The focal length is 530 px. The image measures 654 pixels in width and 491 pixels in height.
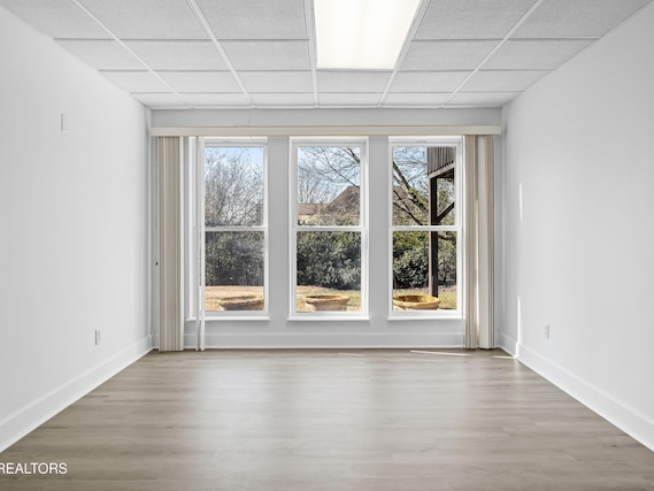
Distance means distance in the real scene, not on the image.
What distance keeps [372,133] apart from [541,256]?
6.72 feet

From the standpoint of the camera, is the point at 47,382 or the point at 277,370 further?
the point at 277,370

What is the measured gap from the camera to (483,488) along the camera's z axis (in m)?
2.46

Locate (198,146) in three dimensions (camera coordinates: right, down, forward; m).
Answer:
(-1.34, -1.03, 5.54)

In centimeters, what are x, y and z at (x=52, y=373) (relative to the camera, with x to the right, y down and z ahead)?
(-183, 85, 355)

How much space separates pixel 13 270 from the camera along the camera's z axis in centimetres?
309

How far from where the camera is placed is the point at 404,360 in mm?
4998

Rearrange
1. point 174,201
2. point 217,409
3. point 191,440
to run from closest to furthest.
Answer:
point 191,440
point 217,409
point 174,201

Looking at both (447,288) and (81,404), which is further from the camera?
(447,288)

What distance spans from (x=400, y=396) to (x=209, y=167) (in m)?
3.20

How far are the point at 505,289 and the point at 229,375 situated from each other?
9.56 ft

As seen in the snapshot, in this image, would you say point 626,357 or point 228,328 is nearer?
point 626,357

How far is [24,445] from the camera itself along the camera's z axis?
3.00 m

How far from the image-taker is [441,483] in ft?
8.23

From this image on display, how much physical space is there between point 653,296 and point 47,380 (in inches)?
148

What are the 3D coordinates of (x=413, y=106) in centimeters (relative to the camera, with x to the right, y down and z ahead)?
(87, -141, 537)

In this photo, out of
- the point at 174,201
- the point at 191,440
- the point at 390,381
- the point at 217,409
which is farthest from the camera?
the point at 174,201

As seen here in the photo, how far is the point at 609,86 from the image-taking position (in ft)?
11.3

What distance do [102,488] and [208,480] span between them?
48 centimetres

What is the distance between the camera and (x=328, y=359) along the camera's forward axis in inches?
198

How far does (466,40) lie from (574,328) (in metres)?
2.23

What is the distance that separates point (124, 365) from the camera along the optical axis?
4772 millimetres

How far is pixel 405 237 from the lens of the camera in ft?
18.6
